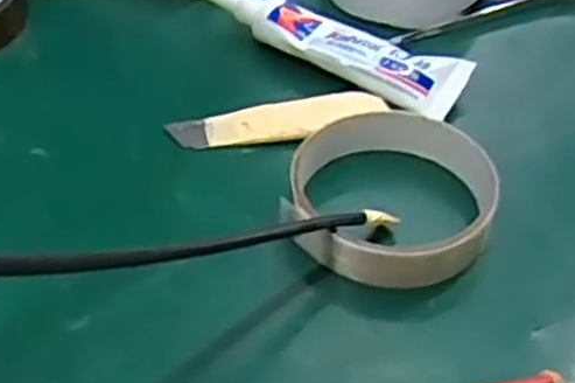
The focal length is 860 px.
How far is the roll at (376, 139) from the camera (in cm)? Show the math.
Opposite edges: (280, 200), (499, 200)
Physical span ≈ 9.1 cm
Span in pixels = 499 − 280 = 219 px
Distance = focal length × physical span / span in pixels = 860 × 9.1 / 219 = 35.7 cm
